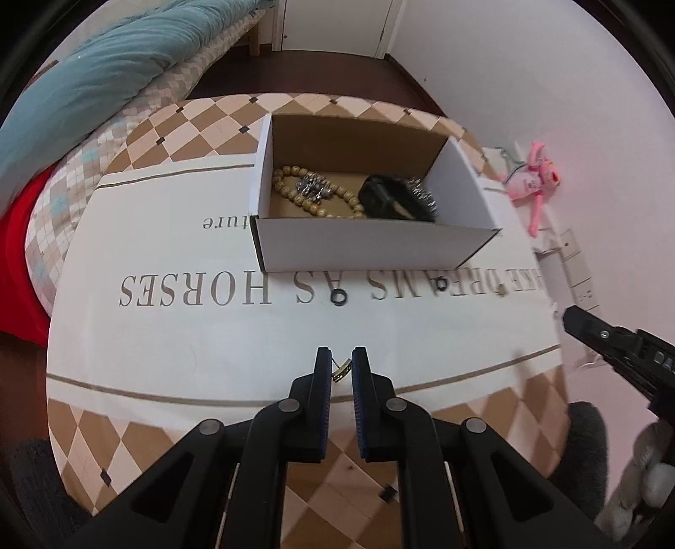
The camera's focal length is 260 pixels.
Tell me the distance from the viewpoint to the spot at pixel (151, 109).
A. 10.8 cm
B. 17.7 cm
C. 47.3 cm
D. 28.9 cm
D.

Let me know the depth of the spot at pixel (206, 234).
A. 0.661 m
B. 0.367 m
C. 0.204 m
C.

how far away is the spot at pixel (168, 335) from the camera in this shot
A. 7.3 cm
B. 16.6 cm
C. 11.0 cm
B.

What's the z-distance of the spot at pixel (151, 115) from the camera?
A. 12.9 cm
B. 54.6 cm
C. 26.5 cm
C.

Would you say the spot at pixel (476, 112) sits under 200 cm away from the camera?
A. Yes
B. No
A.

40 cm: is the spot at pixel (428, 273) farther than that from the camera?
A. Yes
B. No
B.

